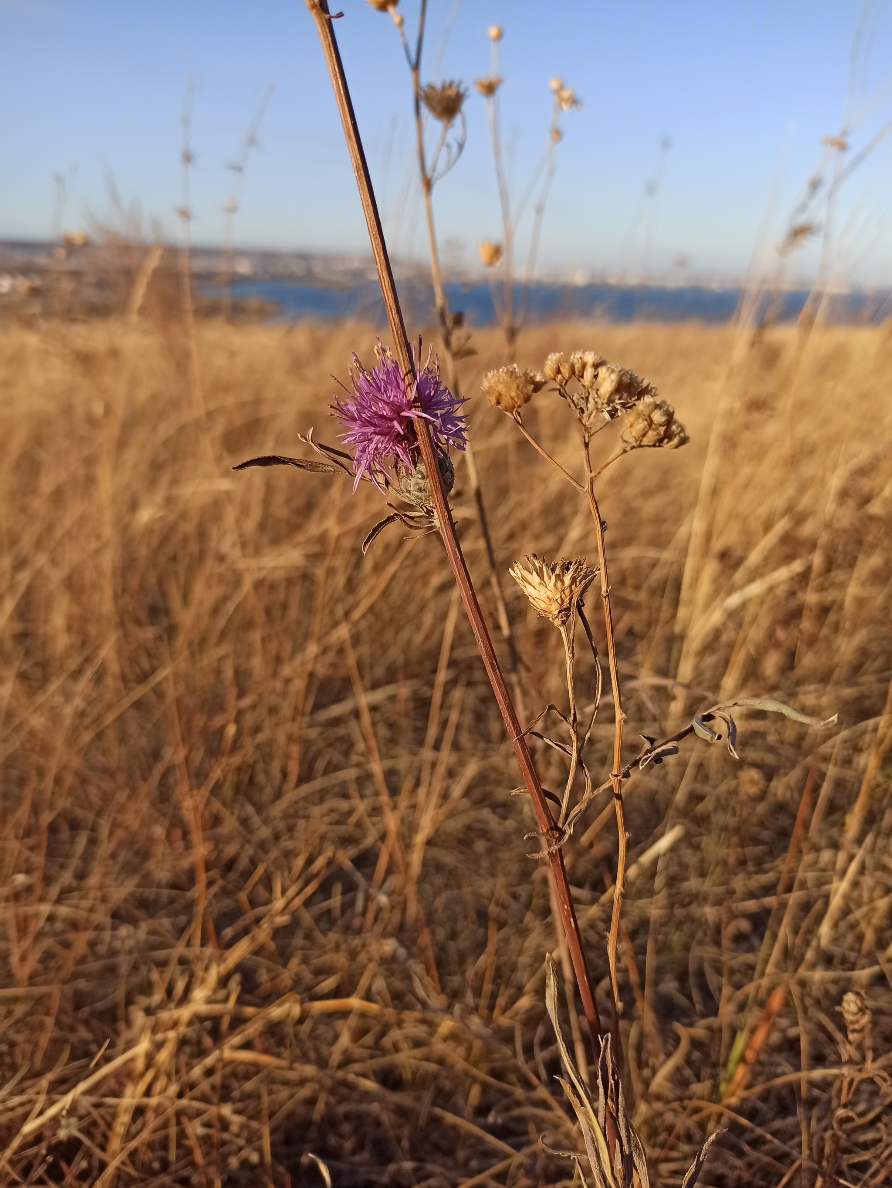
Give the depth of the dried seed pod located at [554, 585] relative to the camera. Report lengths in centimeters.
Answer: About 24.4 centimeters.
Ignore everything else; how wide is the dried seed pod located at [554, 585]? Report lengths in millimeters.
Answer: My estimate is 22 millimeters.
